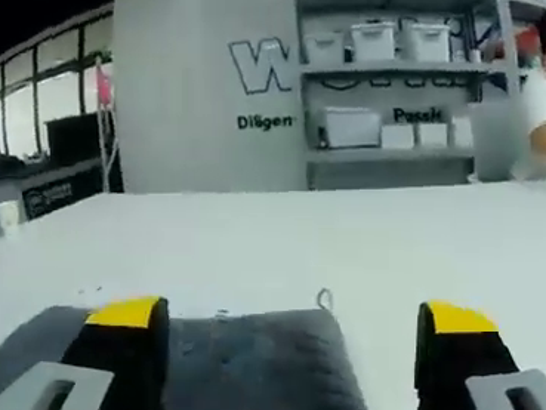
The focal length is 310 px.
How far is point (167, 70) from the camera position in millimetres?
2420

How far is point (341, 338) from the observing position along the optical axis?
0.892ft

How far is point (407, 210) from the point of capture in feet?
2.23

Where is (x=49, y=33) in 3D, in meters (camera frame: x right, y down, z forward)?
(-3.106, -2.193, 2.968)

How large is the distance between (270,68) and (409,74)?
45.48 inches

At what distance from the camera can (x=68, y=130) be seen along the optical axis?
304.7 centimetres

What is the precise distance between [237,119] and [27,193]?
5.886 ft

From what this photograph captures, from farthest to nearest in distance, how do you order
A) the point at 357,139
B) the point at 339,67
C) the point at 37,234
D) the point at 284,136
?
the point at 284,136 > the point at 357,139 > the point at 339,67 > the point at 37,234

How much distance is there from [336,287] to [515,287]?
0.25 metres

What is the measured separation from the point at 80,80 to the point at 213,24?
2.10 metres

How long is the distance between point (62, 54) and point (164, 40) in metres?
2.08

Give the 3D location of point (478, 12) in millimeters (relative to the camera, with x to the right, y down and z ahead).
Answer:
(1781, -1585, 1869)

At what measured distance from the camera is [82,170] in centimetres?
225.7

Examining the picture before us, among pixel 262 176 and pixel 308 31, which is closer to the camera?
pixel 308 31

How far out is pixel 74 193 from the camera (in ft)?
7.15

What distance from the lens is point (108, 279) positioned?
0.45 meters

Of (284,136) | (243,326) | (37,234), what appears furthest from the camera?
(284,136)

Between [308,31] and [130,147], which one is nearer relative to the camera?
[308,31]

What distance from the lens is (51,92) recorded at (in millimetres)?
3262

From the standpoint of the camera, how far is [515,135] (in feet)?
3.46

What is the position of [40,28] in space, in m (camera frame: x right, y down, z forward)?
(-3.316, -2.300, 2.945)

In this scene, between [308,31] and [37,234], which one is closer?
[37,234]

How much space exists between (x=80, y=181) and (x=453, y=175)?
3121mm
